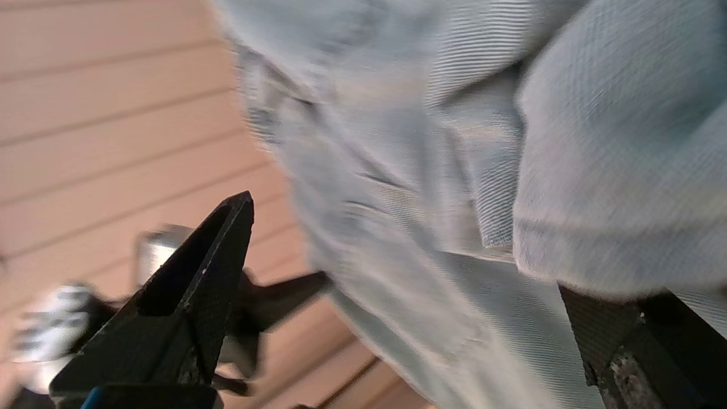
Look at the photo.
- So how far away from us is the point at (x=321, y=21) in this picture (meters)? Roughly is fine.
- 0.25 meters
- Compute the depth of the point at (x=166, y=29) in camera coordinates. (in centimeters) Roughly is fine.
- 78 centimeters
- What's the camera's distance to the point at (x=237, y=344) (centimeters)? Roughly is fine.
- 30 centimeters
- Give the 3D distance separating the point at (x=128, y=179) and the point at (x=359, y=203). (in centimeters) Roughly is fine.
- 76 centimeters
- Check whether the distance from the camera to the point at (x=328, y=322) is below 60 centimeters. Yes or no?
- no
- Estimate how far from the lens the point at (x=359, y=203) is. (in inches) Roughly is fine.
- 13 inches
